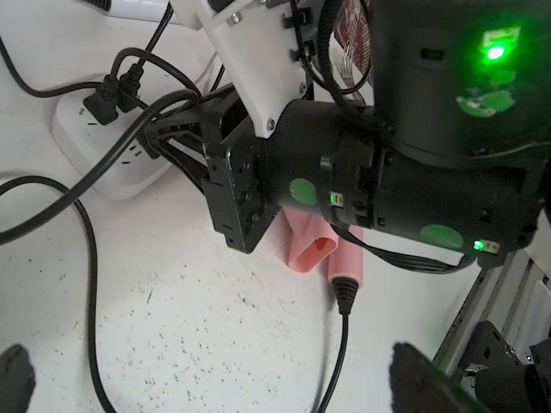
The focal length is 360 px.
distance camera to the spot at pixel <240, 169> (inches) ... 7.0
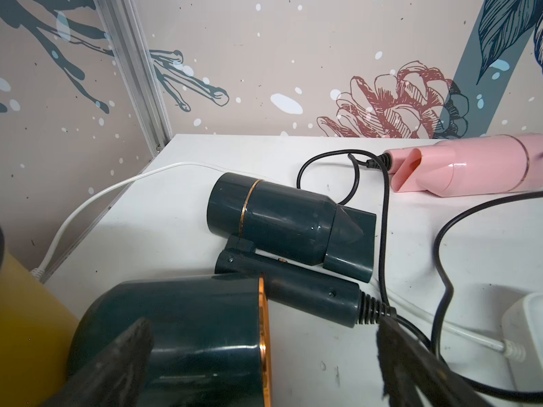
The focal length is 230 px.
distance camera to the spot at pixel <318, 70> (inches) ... 15.8
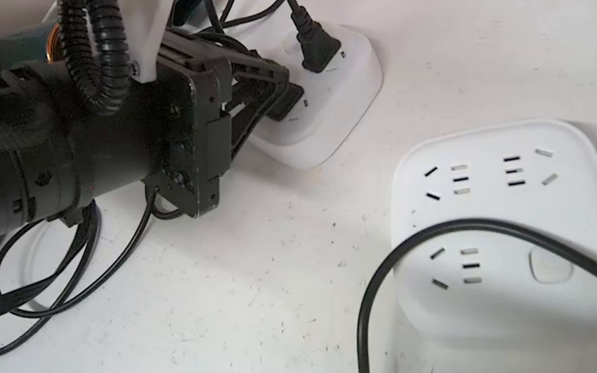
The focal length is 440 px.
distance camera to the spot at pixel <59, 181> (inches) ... 6.9
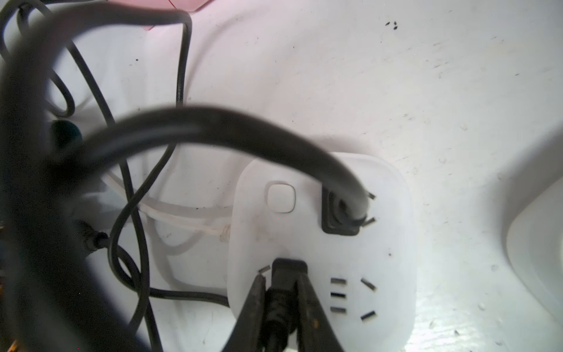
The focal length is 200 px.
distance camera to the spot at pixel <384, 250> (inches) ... 3.9
